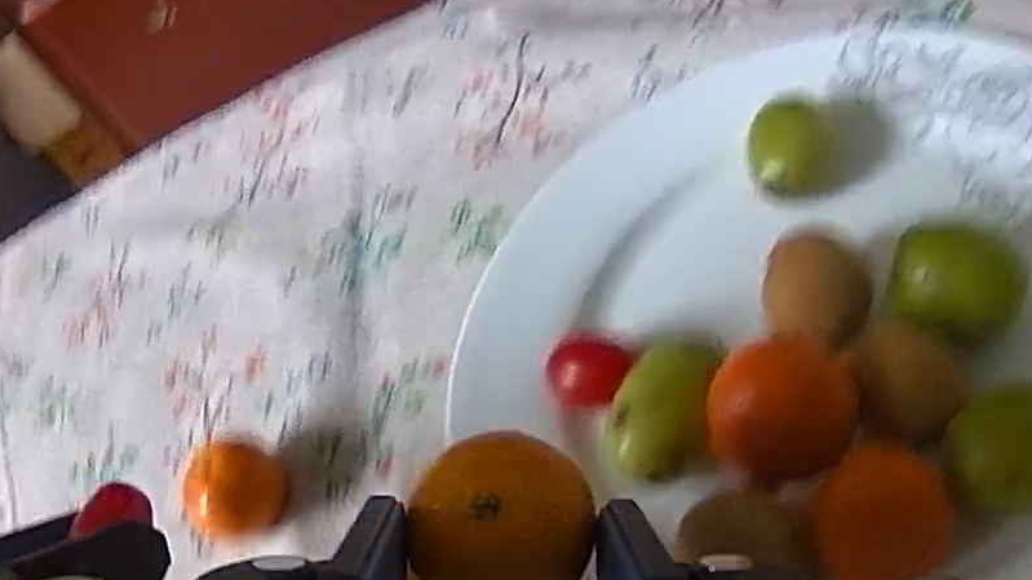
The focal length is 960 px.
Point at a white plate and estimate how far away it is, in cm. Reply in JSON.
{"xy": [649, 239], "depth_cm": 27.0}
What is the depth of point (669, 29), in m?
0.319
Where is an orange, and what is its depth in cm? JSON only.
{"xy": [784, 403], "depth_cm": 18.7}
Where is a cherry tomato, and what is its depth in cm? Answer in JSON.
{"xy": [584, 373], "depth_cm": 23.9}
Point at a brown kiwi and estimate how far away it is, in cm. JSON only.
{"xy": [814, 286], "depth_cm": 21.4}
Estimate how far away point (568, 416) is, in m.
0.244
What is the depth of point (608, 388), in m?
0.236
